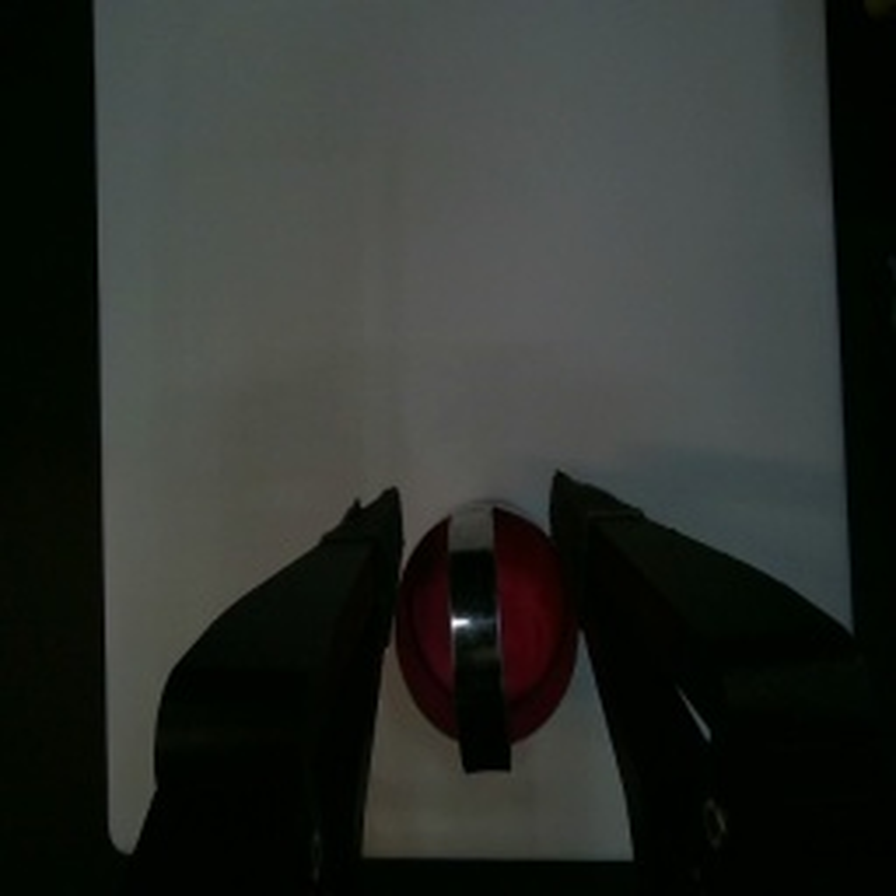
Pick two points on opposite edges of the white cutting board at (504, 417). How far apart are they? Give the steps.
Physical span ≈ 28.3 cm
Edges: (103, 425), (837, 412)
Span in pixels = sqrt((837 - 103)^2 + (425 - 412)^2) = 734 px
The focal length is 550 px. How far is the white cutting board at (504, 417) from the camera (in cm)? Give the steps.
Depth = focal length * physical span / span in pixels = 550 * 28.3 / 734 = 21.2 cm
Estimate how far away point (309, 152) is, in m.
0.221
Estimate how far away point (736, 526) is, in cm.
19.8
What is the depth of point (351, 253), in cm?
21.6
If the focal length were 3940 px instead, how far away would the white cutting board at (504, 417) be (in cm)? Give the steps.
Depth = focal length * physical span / span in pixels = 3940 * 28.3 / 734 = 151.9 cm
